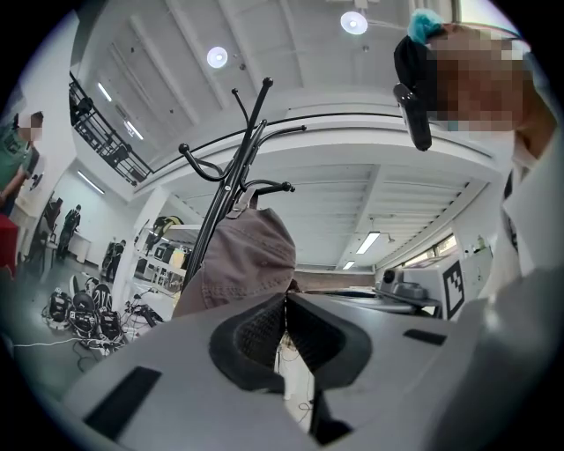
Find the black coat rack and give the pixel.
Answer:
(231, 189)

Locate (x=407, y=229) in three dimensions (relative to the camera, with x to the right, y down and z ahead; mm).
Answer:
(2967, 95, 2535)

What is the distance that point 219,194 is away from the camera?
261 millimetres

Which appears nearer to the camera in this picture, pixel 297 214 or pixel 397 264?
pixel 297 214

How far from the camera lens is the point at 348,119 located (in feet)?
3.543

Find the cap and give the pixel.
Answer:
(240,259)

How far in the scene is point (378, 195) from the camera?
6.155ft

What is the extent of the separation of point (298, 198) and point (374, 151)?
1.409 meters

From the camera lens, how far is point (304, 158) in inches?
50.09

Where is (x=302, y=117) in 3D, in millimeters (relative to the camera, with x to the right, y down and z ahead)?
(319, -1860, 1915)

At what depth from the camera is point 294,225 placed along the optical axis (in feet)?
10.367

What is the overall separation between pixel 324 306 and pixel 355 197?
7.550 feet

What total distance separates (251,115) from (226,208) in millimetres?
202

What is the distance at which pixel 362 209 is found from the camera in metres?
2.020

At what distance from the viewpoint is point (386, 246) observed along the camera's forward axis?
11.606 ft

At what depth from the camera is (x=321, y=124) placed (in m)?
1.158

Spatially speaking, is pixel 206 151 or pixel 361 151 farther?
pixel 206 151

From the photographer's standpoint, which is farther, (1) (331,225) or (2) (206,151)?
(1) (331,225)

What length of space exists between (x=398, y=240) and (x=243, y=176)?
445.1cm
